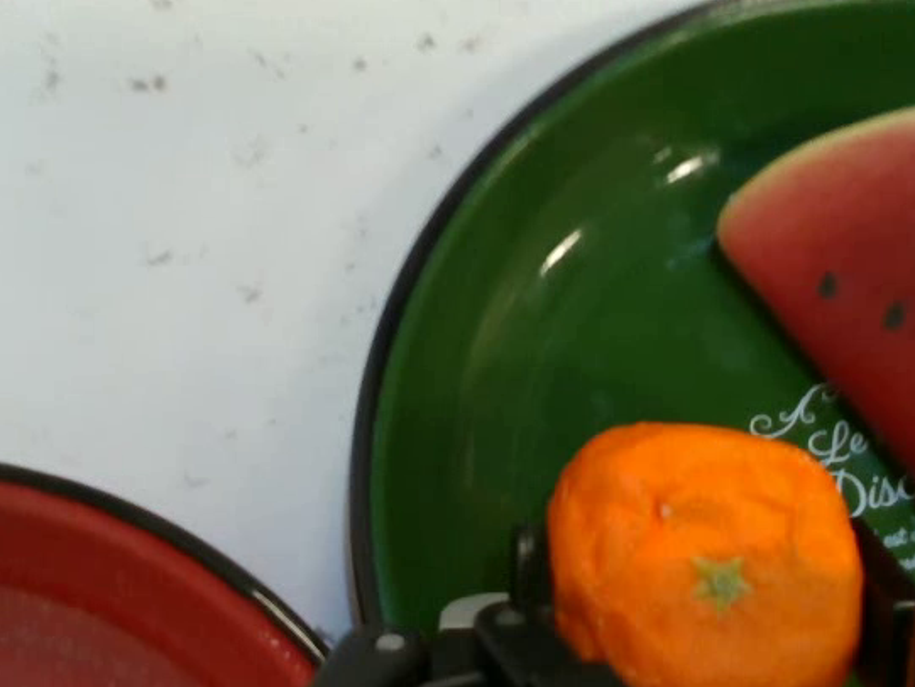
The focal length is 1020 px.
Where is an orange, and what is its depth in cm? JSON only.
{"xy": [706, 562], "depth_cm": 17.4}
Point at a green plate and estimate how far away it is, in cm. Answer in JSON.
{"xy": [565, 305], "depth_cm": 24.0}
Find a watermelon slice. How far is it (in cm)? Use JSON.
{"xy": [885, 237], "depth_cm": 21.6}
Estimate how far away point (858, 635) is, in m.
0.166
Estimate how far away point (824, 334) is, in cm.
22.8
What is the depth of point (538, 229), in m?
0.237
